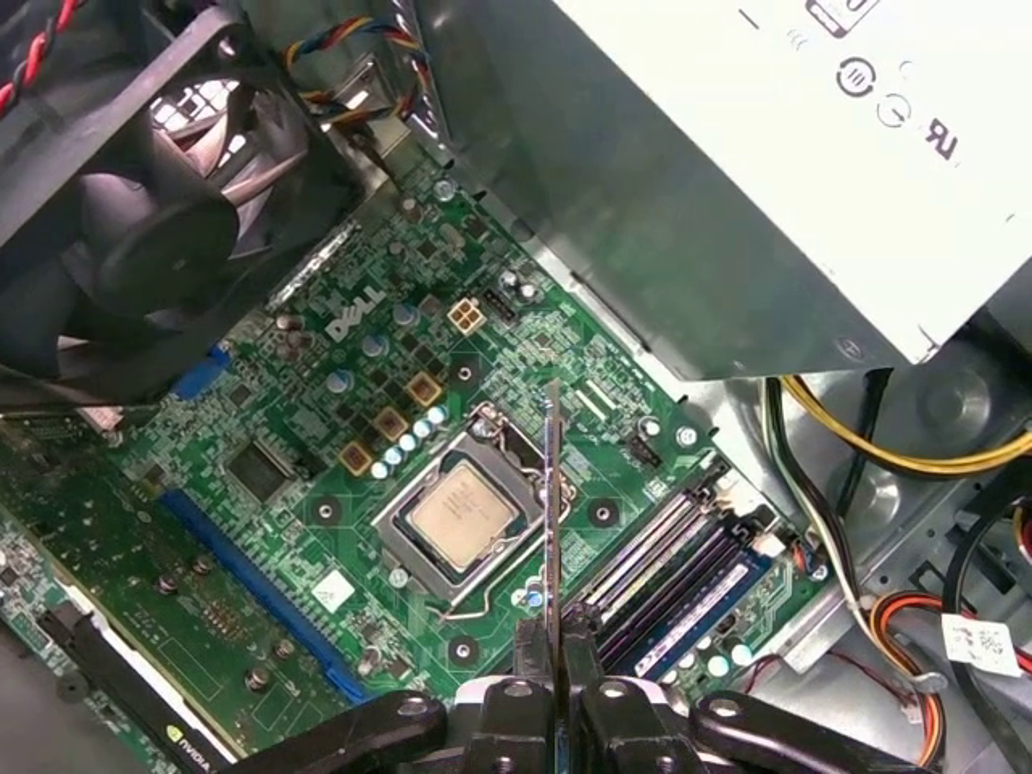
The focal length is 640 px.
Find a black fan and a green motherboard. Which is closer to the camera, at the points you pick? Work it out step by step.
Black fan: at (145, 234), depth ≈ 13.4 cm
Green motherboard: at (360, 450), depth ≈ 23.8 cm
Compare the depths: 13.4 < 23.8
Closer to the camera: black fan
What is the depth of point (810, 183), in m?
0.104
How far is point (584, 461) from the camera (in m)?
0.246
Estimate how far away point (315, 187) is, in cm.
17.7
